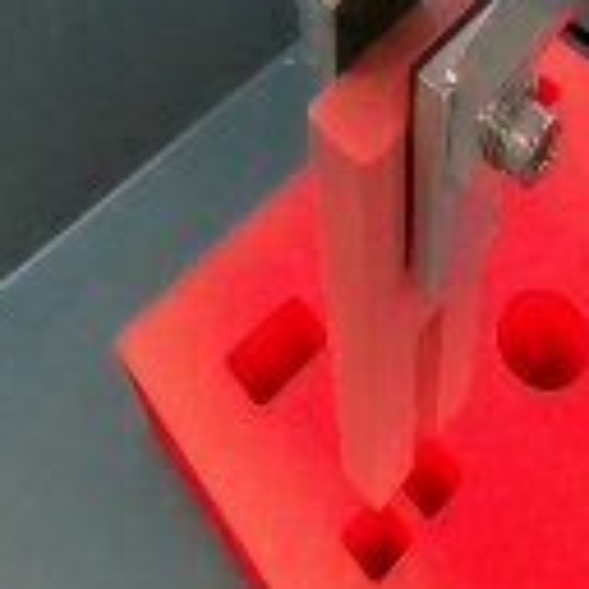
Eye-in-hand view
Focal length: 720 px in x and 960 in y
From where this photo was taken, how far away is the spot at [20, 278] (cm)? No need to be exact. Depth: 38 cm.
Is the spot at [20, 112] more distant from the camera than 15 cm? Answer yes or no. Yes
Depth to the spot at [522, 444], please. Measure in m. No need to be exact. Roughly 0.24 m from the viewpoint.
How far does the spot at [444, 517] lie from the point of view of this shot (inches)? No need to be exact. The depth is 9 in.
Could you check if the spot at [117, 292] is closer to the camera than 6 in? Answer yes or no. No
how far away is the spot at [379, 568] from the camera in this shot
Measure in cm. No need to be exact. About 26 cm.
